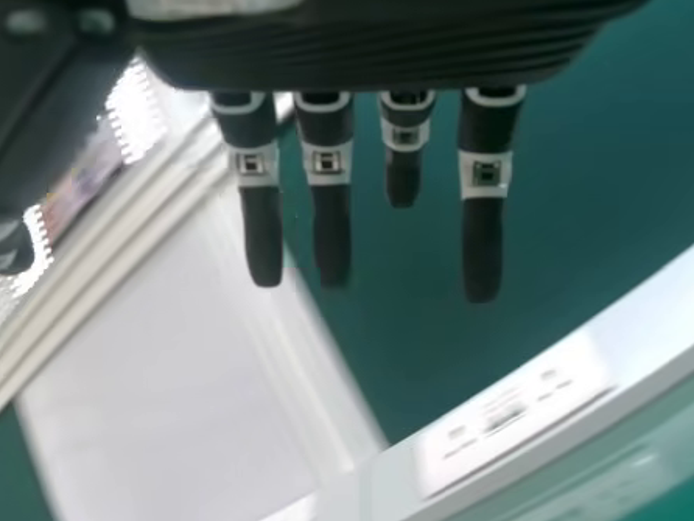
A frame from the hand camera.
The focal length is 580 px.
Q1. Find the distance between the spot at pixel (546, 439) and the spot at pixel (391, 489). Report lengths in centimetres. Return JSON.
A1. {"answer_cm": 20.0}

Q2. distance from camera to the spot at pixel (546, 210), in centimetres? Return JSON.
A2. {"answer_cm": 61.2}

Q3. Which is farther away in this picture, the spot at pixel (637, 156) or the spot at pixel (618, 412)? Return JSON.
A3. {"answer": "spot at pixel (637, 156)"}

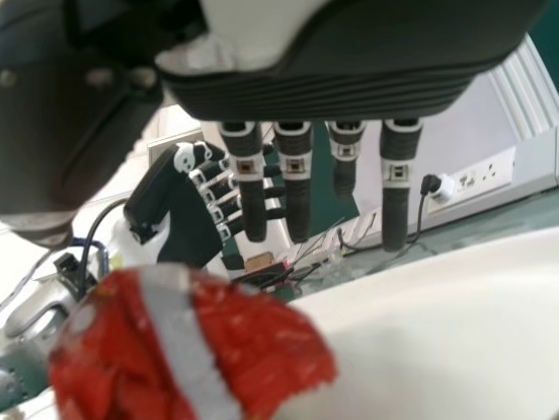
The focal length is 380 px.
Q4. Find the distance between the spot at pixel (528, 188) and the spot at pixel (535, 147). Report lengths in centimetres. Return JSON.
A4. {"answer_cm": 7.9}

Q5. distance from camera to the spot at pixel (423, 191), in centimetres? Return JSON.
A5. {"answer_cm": 78.4}

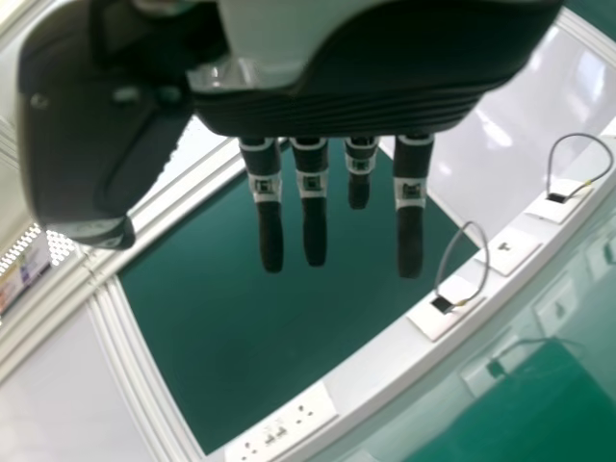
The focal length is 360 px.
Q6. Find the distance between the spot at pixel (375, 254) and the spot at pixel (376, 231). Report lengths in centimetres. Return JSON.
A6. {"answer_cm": 4.5}

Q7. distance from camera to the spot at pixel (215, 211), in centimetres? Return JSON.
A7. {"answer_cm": 73.3}

